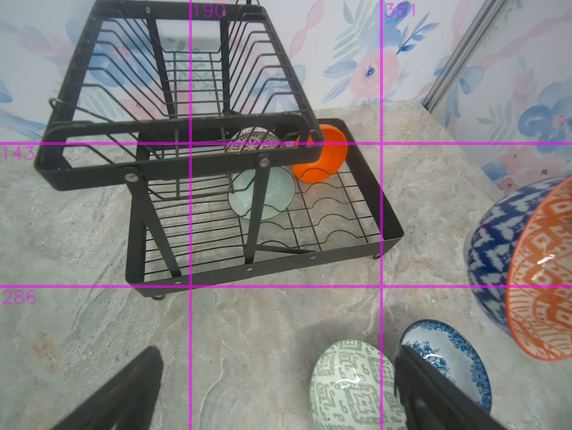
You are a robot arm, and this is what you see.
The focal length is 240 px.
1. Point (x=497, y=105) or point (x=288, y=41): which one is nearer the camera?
point (x=288, y=41)
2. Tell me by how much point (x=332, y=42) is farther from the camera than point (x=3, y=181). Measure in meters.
0.133
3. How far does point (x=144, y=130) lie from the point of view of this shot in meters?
0.153
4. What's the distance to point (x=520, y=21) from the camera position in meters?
0.560
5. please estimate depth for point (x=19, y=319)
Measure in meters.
0.310
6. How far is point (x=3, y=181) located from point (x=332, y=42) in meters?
0.687
